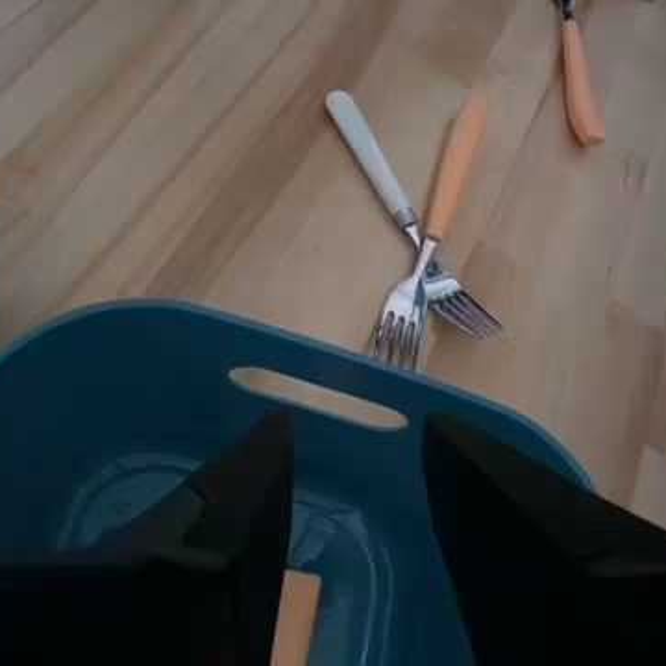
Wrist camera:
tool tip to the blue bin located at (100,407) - 12.6cm.
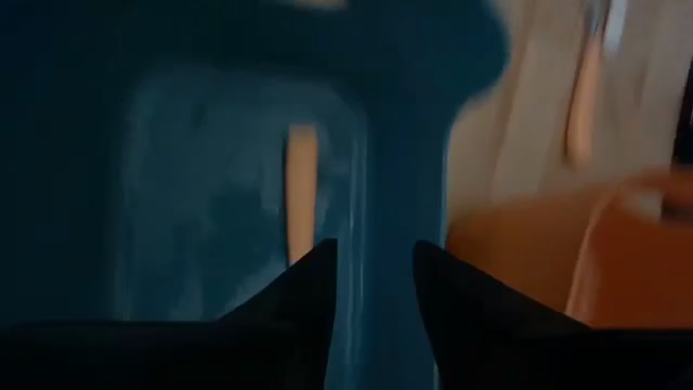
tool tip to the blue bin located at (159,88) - 17.3cm.
